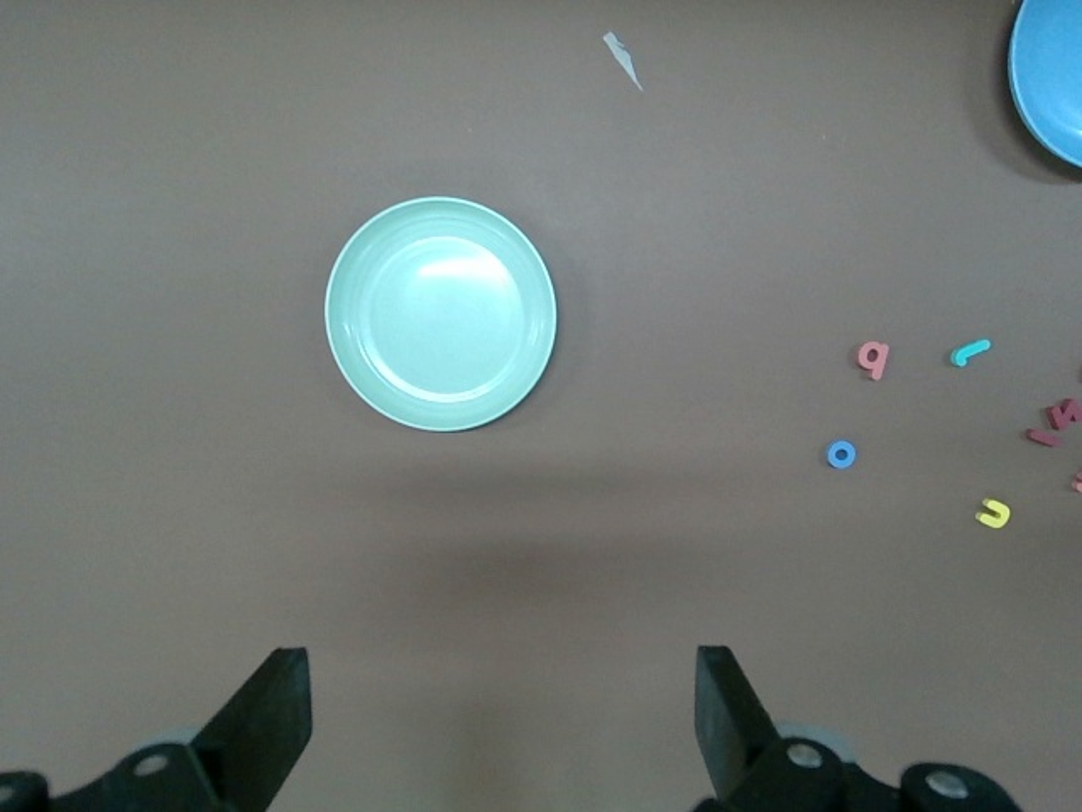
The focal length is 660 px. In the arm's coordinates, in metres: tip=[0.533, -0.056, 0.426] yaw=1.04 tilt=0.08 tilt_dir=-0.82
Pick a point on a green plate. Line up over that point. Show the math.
Green plate: at (438, 313)
Where the gripper would land: (546, 401)
Offset right in the image ≈ -0.093 m
Offset up in the image ≈ 0.080 m
Image right, in the arm's axes = (cos(yaw), sin(yaw)) = (cos(1.04), sin(1.04)) = (0.506, 0.862)
Image up, in the arm's axes = (-sin(yaw), cos(yaw)) = (-0.862, 0.506)
Move = offset right × image right + offset up × image up = -0.093 × (0.506, 0.862) + 0.080 × (-0.862, 0.506) = (-0.116, -0.040) m
Goal = tip + move = (0.533, -0.056) + (-0.116, -0.040) = (0.417, -0.096) m
Distance to move = √((-0.116)² + (-0.040)²) = 0.123 m
Lined up before the move (within 0.02 m)? 0.123 ≥ 0.02, so no
